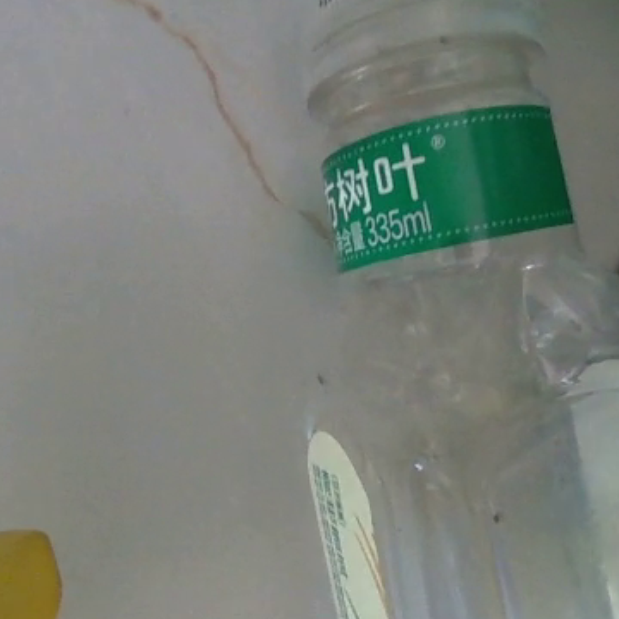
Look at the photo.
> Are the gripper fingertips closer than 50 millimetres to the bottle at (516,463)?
yes
